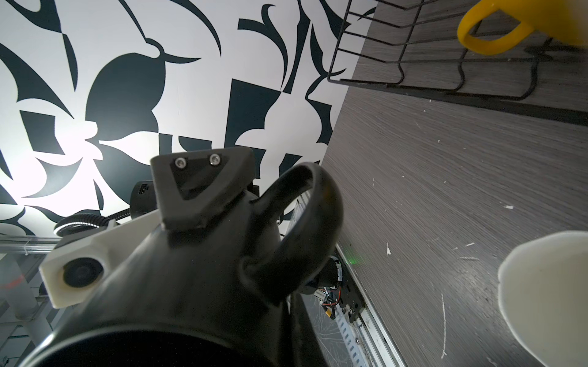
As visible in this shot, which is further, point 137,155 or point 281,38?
point 137,155

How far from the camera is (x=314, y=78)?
0.533 meters

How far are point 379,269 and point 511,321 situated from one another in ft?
0.824

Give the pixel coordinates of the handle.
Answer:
(302, 222)

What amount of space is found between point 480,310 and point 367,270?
0.590 feet

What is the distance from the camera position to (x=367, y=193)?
425 mm

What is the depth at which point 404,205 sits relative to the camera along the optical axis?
342 mm

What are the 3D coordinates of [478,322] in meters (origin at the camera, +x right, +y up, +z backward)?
(0.227, -0.149, -0.239)

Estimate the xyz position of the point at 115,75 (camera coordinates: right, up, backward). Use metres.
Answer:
(-0.364, 0.223, -0.449)

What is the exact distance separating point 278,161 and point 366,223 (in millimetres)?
312

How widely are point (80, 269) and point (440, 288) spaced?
1.260 ft

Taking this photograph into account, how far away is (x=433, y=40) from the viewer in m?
0.308

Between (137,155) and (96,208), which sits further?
(96,208)

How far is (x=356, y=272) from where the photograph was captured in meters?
0.434

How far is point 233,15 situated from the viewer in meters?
0.439

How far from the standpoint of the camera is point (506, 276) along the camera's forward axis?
0.141 m

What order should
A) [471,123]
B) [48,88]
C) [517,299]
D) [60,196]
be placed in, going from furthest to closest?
[60,196] → [48,88] → [471,123] → [517,299]

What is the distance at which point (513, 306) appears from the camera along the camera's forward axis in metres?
0.139
